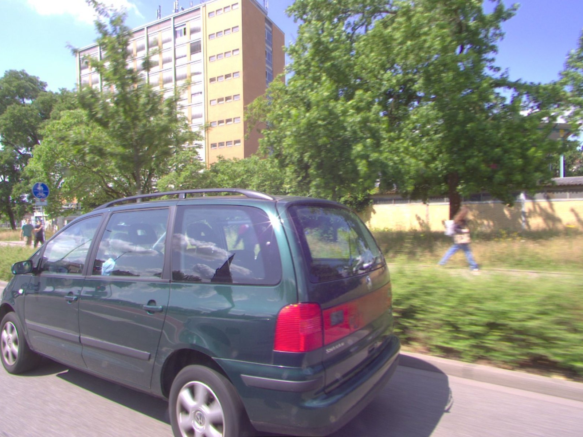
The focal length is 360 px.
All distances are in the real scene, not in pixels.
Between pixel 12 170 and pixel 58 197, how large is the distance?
30915 mm

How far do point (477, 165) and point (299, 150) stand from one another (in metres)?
6.19

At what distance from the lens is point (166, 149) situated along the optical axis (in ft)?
28.4

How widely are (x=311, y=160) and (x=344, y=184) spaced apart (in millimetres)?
1585

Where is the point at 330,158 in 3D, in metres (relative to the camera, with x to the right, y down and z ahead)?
(1.14, -1.67, 10.49)

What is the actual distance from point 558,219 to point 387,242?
22413mm

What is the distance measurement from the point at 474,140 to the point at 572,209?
1250cm

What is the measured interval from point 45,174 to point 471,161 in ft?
61.1

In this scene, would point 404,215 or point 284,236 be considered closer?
point 284,236

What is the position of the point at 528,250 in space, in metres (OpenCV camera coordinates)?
(6.47, 0.85, 9.84)

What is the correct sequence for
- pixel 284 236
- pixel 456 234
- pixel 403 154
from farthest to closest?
pixel 403 154
pixel 456 234
pixel 284 236

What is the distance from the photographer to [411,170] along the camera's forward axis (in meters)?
11.7

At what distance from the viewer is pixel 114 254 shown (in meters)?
2.85

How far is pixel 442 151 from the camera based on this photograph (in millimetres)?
14546

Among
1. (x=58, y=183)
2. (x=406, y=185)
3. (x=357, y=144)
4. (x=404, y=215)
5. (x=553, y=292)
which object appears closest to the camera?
(x=553, y=292)

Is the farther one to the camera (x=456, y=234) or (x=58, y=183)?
(x=58, y=183)

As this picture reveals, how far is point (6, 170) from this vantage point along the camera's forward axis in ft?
148

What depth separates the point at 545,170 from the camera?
1313cm

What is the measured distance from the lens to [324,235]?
2014 mm

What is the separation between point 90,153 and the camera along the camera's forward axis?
7771mm

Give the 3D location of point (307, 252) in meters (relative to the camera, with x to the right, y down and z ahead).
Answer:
(0.09, 0.18, 1.93)

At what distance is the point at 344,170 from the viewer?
1071cm

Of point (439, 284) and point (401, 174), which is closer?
point (439, 284)
